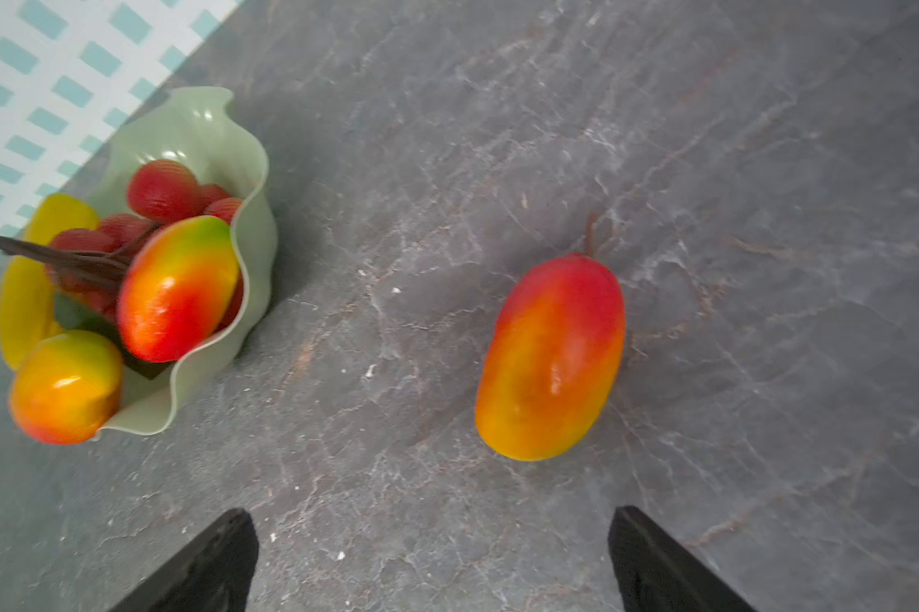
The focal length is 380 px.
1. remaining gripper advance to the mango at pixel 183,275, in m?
0.126 meters
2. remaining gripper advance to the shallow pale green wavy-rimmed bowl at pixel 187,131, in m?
0.252 meters
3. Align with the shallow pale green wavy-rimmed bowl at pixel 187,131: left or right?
Left
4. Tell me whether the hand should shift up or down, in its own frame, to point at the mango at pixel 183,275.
Up
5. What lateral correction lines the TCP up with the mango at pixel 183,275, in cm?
13.5 centimeters left
